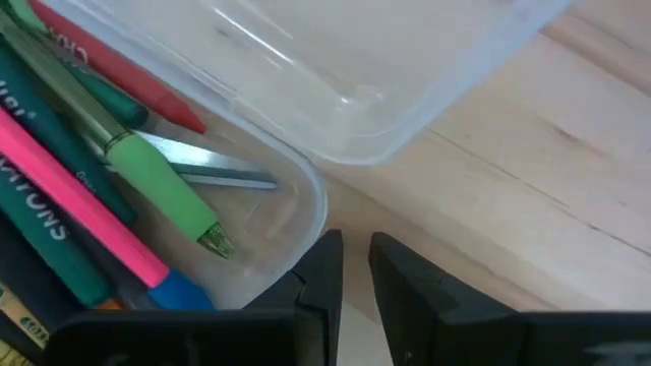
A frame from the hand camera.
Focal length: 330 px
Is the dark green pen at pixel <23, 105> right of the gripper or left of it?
Left.
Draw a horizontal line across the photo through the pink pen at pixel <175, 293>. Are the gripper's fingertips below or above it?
Above.
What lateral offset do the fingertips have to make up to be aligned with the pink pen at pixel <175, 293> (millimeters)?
Left by 62 mm.
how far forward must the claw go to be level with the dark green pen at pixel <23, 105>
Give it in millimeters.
8 mm.
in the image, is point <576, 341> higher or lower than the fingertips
Lower.
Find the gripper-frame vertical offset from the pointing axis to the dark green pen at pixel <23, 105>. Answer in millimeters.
Up by 44 mm.
